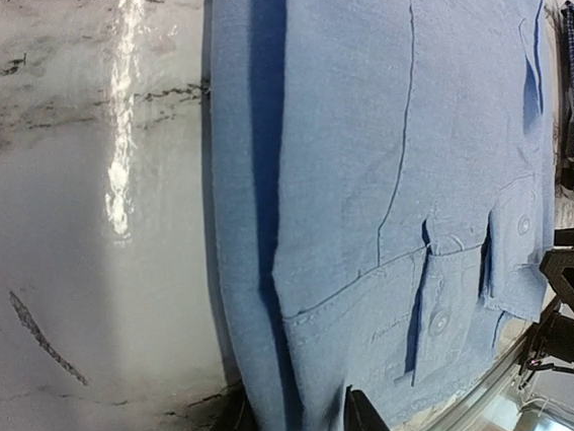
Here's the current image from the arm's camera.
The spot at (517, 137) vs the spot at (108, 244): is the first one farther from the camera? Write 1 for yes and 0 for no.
1
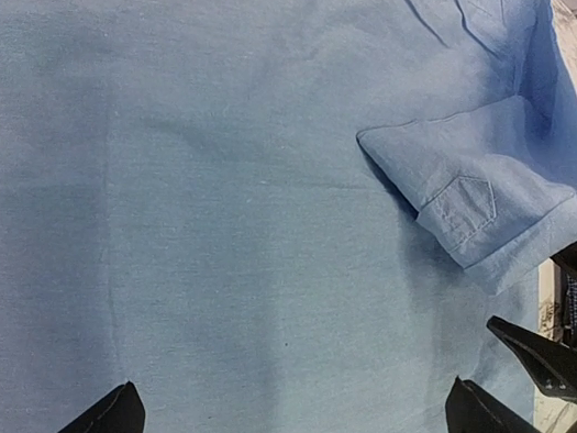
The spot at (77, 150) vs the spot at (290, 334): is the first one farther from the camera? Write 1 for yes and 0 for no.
0
